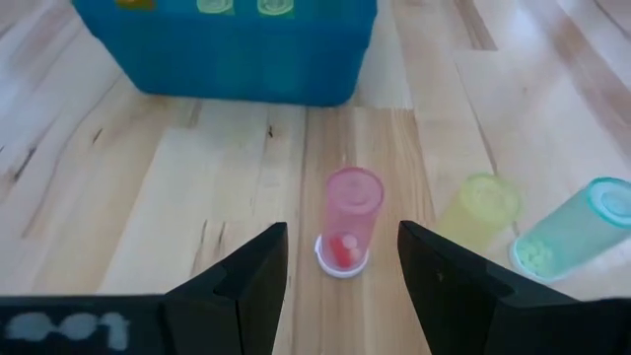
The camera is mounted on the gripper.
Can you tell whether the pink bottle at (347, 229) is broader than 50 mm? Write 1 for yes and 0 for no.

0

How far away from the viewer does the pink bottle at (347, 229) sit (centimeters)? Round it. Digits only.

13

